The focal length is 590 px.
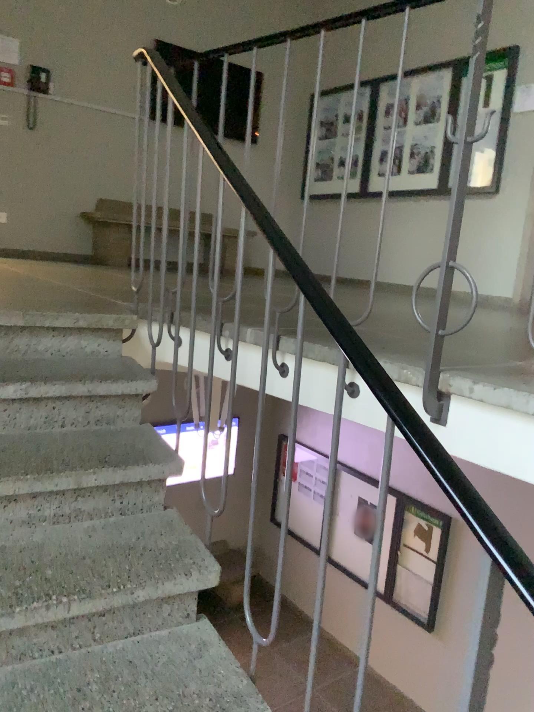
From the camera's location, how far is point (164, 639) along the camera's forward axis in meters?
1.38

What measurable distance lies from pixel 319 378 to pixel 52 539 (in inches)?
34.8

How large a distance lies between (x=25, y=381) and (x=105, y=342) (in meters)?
0.34

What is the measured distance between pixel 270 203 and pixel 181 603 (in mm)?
1197

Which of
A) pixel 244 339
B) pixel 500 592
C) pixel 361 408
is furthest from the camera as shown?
pixel 244 339

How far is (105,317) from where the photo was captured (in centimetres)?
210

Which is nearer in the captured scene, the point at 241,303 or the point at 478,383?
the point at 478,383

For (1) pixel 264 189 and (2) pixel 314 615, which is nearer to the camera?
(2) pixel 314 615

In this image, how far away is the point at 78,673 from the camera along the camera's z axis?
1.27 m

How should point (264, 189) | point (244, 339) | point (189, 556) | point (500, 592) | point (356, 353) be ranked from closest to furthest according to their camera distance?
point (500, 592) < point (356, 353) < point (189, 556) < point (264, 189) < point (244, 339)

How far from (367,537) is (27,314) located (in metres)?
1.53

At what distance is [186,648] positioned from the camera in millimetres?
1366

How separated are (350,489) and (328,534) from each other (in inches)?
4.8

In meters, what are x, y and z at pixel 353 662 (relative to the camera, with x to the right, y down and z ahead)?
(0.16, 0.59, 1.11)

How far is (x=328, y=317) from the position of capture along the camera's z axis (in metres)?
1.14

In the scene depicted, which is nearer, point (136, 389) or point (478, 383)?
point (478, 383)

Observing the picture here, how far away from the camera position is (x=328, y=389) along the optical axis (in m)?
1.82

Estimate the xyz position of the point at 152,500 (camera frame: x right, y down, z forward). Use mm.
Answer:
(-317, 428, 1664)

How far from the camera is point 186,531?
1613 millimetres

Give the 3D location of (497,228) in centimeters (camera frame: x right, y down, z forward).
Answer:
(189, -98, 483)

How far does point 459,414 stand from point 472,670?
2.57 ft

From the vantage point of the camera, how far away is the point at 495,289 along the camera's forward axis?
4785 mm

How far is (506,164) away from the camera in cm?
461
